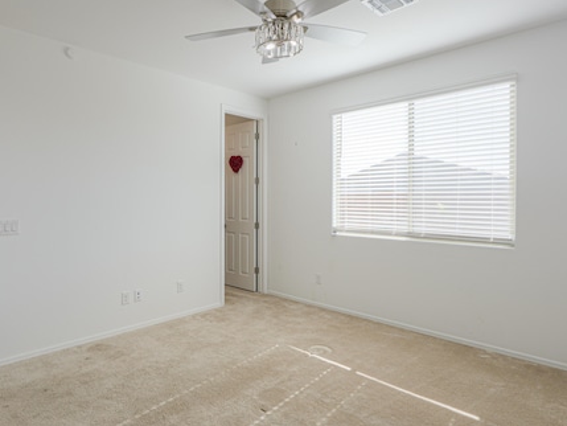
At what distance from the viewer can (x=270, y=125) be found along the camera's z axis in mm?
5273

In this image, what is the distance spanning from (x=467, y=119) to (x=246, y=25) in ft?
7.31

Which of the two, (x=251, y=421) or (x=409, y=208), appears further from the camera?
(x=409, y=208)

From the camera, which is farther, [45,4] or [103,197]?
[103,197]

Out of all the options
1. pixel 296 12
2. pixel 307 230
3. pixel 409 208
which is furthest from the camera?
pixel 307 230

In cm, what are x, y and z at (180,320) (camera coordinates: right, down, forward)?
(-117, 121, 415)

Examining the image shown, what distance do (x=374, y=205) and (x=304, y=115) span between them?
1533 mm

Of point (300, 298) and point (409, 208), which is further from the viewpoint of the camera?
point (300, 298)

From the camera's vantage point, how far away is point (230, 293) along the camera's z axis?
17.7 feet

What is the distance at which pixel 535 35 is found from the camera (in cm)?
318

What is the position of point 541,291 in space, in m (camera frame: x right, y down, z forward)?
(2.14, 0.65, 3.22)

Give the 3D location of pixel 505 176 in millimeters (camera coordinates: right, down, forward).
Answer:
(1966, -327, 3406)

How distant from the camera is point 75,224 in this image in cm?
340

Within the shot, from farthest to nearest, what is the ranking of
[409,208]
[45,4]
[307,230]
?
1. [307,230]
2. [409,208]
3. [45,4]

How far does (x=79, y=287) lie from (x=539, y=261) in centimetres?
407

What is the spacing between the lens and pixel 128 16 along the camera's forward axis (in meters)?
2.80

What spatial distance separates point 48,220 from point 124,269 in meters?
0.89

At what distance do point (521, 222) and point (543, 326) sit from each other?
2.84ft

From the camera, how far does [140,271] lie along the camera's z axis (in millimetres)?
3902

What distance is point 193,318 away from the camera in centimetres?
425

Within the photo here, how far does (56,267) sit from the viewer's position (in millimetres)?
3271

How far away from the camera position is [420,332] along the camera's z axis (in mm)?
3909

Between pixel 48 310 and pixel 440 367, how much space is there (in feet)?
11.2
